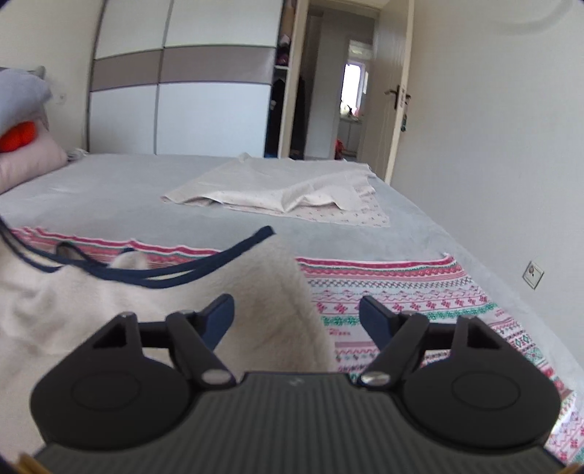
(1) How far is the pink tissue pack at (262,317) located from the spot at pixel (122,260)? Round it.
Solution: The camera can't see the pink tissue pack from here.
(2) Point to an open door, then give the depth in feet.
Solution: (391,98), 6 feet
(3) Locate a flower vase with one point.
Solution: The camera can't see the flower vase from here.
